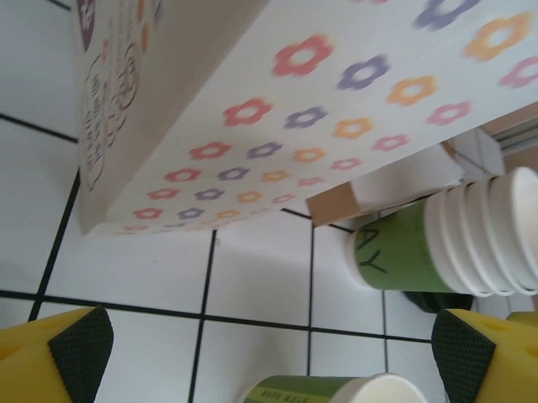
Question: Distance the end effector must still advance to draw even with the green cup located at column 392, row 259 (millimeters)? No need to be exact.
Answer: Approx. 162 mm.

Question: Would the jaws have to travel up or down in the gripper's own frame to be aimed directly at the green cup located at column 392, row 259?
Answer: Down.

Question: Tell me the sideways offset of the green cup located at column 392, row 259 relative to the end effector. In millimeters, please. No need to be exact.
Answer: Right: 104 mm.

